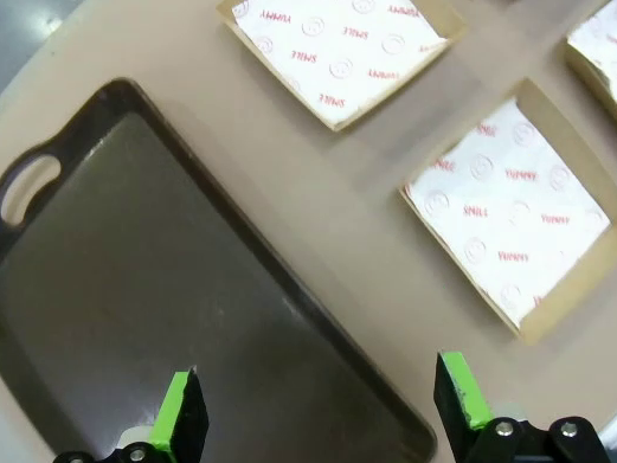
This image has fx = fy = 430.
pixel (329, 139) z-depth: 0.310 m
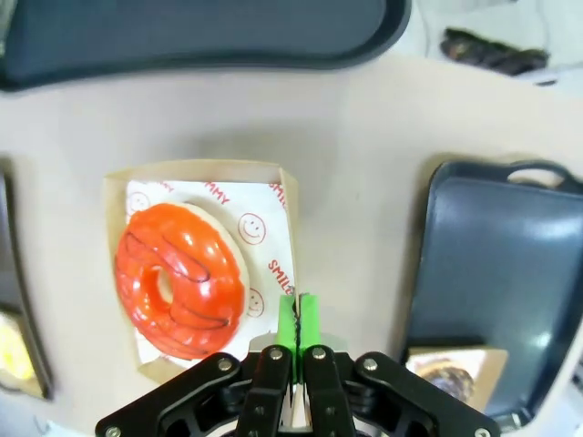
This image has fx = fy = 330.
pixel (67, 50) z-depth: 0.283 m
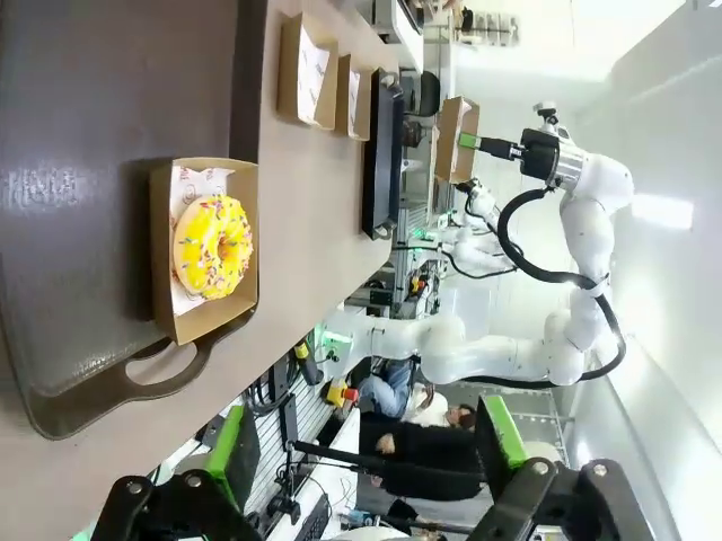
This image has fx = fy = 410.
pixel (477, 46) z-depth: 3.889 m
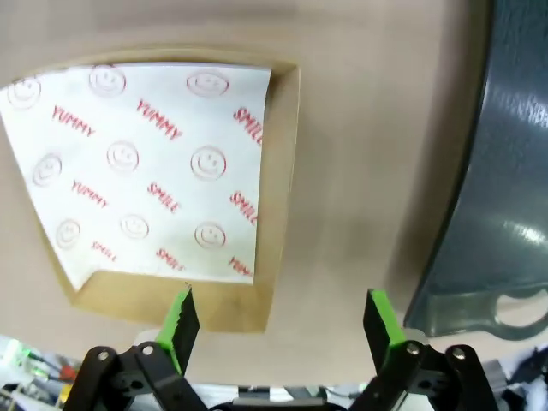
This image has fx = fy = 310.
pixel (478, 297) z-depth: 0.203 m
